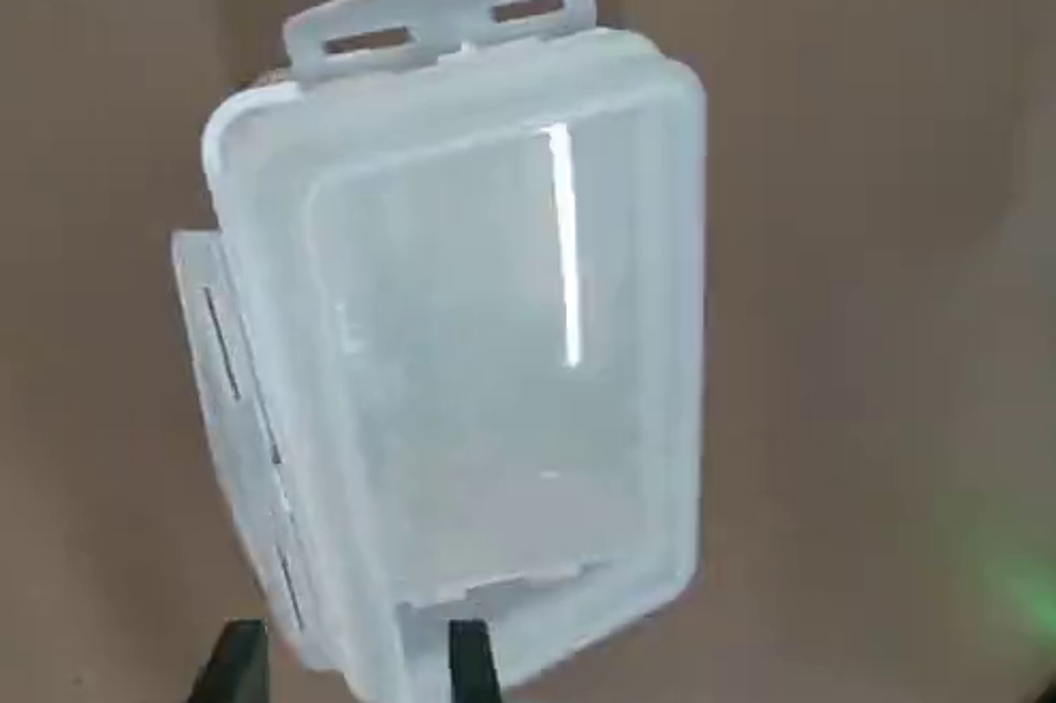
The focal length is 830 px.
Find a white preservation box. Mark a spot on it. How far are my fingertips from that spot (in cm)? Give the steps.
Where the fingertips would meet: at (361, 654), depth ≈ 15.6 cm
White preservation box: at (443, 291), depth ≈ 27.7 cm
Ahead = object depth - fingertip depth = 27.7 - 15.6 = 12.1 cm
Right of the fingertips ≈ 2.1 cm
Down from the fingertips ≈ -7.9 cm
Total distance = √(ahead² + right² + down²) = √(12.1² + 2.1² + (-7.9)²) = 14.6 cm
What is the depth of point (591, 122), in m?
0.254
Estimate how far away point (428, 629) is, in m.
0.355
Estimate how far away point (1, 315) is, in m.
0.391
